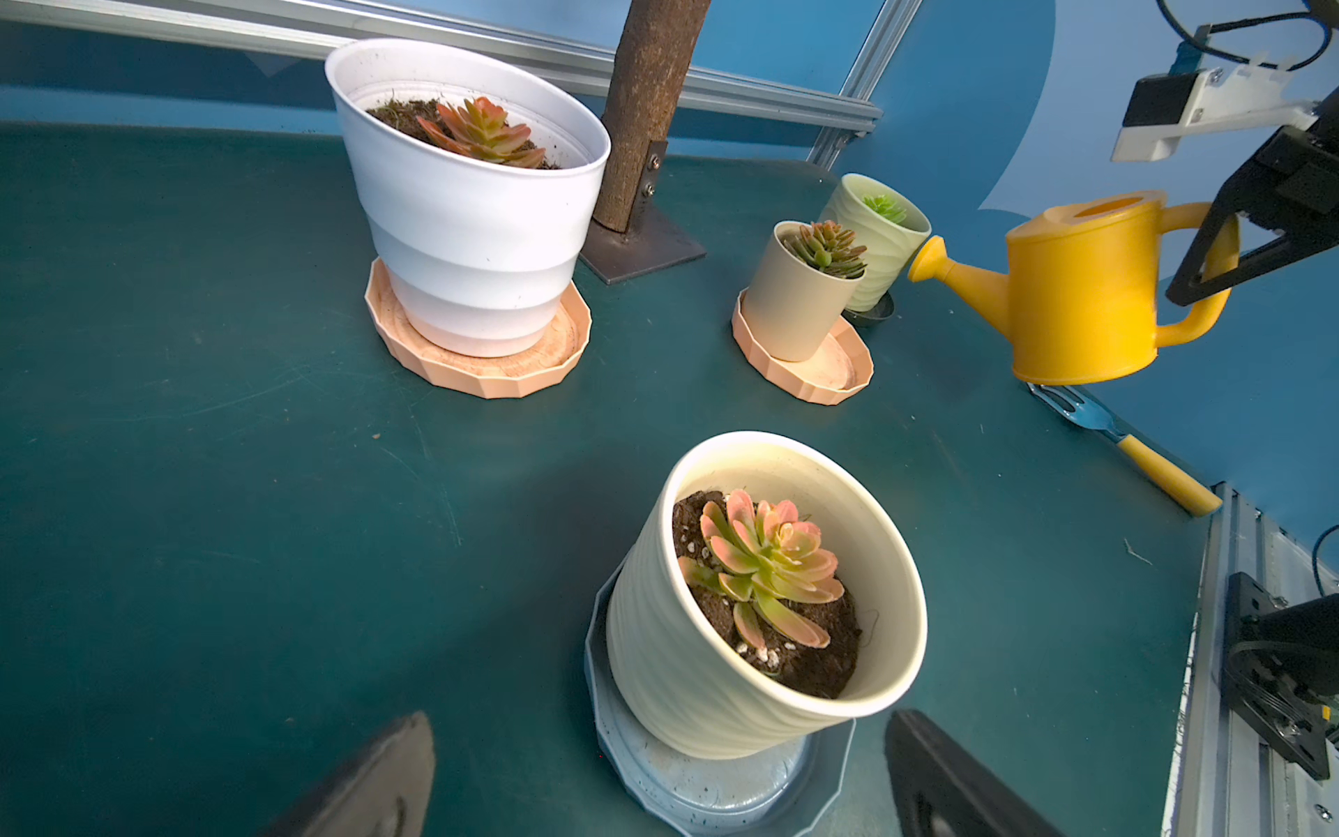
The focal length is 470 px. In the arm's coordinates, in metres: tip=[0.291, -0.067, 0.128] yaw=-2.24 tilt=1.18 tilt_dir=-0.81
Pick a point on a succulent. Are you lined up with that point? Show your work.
Succulent: at (764, 545)
Where the gripper would land if lowered straight down: (565, 773)
Offset right in the picture ~ 0.052 m
Offset up in the picture ~ 0.059 m
Picture right, in the arm's axes = (cos(yaw), sin(yaw)) = (cos(-2.24), sin(-2.24)) = (-0.620, -0.784)
Picture up, in the arm's axes = (-sin(yaw), cos(yaw)) = (0.784, -0.620)
Move = offset right * picture right + offset up * picture up = 0.052 * (-0.620, -0.784) + 0.059 * (0.784, -0.620) = (0.014, -0.077) m
New position = tip + move = (0.291, -0.067) + (0.014, -0.077) = (0.305, -0.144) m
Length of the move = sqrt(0.014**2 + (-0.077)**2) = 0.078 m
Lined up (within 0.02 m)? 0.078 >= 0.02, so no
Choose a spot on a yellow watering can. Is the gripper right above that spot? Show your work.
Yellow watering can: at (1071, 306)
Where the gripper would land if lowered straight down: (565, 773)
Offset right in the picture ~ 0.339 m
Offset up in the picture ~ 0.282 m
Picture right, in the arm's axes = (cos(yaw), sin(yaw)) = (cos(-2.24), sin(-2.24)) = (-0.620, -0.784)
Picture up, in the arm's axes = (-sin(yaw), cos(yaw)) = (0.784, -0.620)
Move = offset right * picture right + offset up * picture up = 0.339 * (-0.620, -0.784) + 0.282 * (0.784, -0.620) = (0.011, -0.441) m
New position = tip + move = (0.291, -0.067) + (0.011, -0.441) = (0.302, -0.508) m
Length of the move = sqrt(0.011**2 + (-0.441)**2) = 0.441 m
Lined up (within 0.02 m)? 0.441 >= 0.02, so no
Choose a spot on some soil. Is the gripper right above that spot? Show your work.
Soil: at (816, 672)
Where the gripper would land if lowered straight down: (565, 773)
Offset right in the picture ~ 0.078 m
Offset up in the picture ~ 0.024 m
Picture right, in the arm's axes = (cos(yaw), sin(yaw)) = (cos(-2.24), sin(-2.24)) = (-0.620, -0.784)
Picture up, in the arm's axes = (-sin(yaw), cos(yaw)) = (0.784, -0.620)
Move = offset right * picture right + offset up * picture up = 0.078 * (-0.620, -0.784) + 0.024 * (0.784, -0.620) = (-0.030, -0.076) m
New position = tip + move = (0.291, -0.067) + (-0.030, -0.076) = (0.261, -0.143) m
Length of the move = sqrt((-0.030)**2 + (-0.076)**2) = 0.082 m
Lined up (within 0.02 m)? 0.082 >= 0.02, so no
